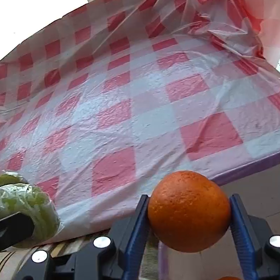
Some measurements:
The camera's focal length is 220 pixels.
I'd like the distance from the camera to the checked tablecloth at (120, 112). approximately 32.9 centimeters
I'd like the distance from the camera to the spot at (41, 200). approximately 14.6 centimeters
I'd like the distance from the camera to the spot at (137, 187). approximately 21.5 centimeters
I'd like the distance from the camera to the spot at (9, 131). approximately 52.5 centimeters
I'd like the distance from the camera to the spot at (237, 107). approximately 23.5 centimeters
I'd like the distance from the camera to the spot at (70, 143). approximately 32.9 centimeters
